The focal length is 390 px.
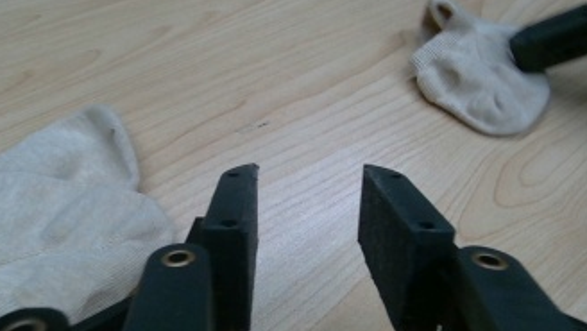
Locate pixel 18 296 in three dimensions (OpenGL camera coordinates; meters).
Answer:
(-0.088, -0.042, -0.116)

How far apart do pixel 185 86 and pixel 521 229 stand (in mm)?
187

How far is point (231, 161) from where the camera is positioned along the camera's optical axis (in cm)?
19.1

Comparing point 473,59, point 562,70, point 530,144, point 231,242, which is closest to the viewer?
point 231,242

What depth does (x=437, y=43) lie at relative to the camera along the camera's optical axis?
0.245m

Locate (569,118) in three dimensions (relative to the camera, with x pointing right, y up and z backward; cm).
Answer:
(16.0, 2.7, -23.3)

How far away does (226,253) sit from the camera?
7.3 cm

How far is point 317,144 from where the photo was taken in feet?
0.666

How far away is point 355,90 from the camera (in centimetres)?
23.4

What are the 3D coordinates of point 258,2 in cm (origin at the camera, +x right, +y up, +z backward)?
(-2.7, 12.2, -29.3)

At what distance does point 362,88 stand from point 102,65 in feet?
0.520

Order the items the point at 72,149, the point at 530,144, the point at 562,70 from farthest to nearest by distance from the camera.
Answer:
the point at 562,70 > the point at 530,144 > the point at 72,149

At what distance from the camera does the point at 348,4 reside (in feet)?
0.987

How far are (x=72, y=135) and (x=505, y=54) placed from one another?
0.255m

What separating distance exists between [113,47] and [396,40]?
188mm

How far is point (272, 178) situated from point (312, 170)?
0.065 feet

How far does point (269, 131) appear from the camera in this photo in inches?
8.11

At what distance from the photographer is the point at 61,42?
24.3 cm

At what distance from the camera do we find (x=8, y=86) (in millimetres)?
212

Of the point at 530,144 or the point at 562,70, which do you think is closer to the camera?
the point at 530,144

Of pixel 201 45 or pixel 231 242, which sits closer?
pixel 231 242

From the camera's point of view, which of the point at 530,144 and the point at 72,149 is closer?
the point at 72,149

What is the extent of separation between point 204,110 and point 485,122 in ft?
0.512
